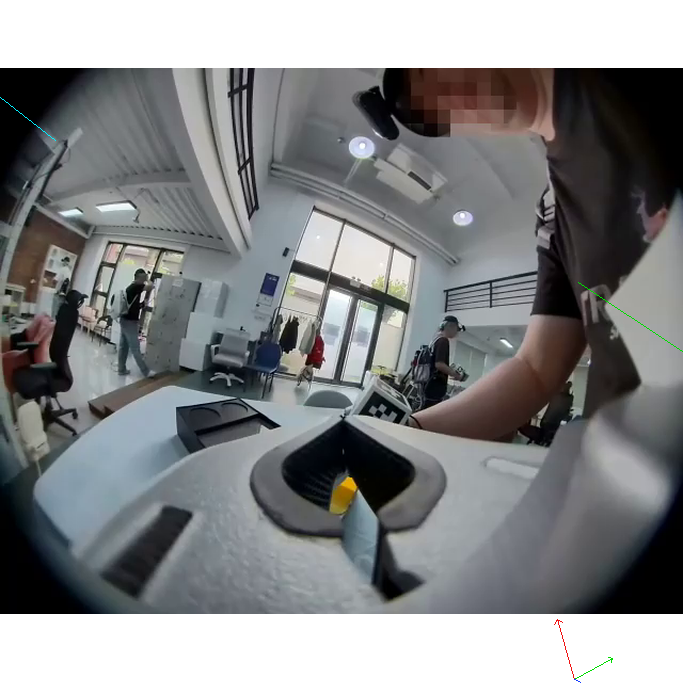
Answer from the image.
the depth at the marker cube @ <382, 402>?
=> Somewhere near 0.21 metres.
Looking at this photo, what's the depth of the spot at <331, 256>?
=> It's about 3.86 metres away.
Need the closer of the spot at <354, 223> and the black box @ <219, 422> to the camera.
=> The black box @ <219, 422>, I think.
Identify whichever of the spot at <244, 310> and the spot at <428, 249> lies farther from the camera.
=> The spot at <428, 249> is farther.
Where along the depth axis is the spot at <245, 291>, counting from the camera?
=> It's 3.00 metres away.
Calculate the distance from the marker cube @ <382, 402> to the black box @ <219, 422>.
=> It comes to 0.40 metres.
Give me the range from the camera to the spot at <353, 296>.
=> 4.16 metres or so.
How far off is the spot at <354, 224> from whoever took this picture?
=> Around 4.07 metres.
